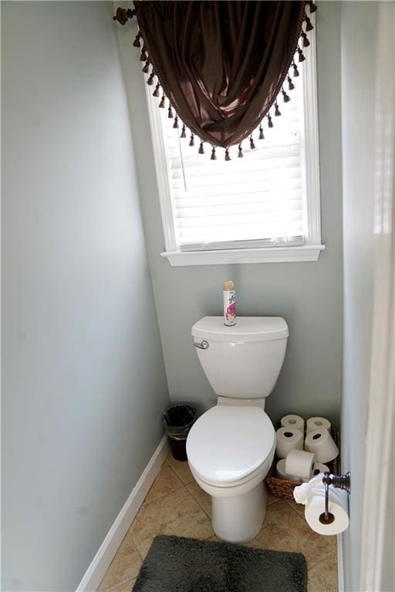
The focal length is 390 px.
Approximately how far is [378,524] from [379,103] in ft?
1.66

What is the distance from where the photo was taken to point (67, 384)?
1313 mm

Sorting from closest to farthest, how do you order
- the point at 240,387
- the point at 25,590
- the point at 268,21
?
the point at 25,590 → the point at 268,21 → the point at 240,387

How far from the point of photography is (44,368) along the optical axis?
1204mm

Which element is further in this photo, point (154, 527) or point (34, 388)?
point (154, 527)

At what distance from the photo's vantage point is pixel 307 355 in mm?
1929

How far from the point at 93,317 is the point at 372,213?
1121mm

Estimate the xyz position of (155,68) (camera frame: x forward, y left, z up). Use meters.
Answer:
(1.61, 0.18, 0.95)

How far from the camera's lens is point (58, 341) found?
1.27 meters

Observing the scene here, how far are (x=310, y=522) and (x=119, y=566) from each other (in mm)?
980

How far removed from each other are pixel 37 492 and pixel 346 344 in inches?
46.3

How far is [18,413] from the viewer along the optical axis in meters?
1.10

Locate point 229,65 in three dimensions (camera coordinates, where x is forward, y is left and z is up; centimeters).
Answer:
(154, -13, 92)

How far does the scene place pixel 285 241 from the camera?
1.77 metres

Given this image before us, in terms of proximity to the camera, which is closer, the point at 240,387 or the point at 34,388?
the point at 34,388

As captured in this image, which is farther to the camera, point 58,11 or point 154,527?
point 154,527

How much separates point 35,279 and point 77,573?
105 centimetres

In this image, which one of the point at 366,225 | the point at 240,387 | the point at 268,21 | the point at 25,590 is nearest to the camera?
the point at 366,225

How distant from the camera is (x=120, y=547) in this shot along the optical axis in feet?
5.33

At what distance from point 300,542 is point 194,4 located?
7.21 ft

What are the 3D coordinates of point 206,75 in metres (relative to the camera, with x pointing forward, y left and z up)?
(1.56, -0.04, 0.89)

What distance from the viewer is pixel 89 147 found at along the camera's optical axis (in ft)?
4.80

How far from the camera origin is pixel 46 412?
1213mm
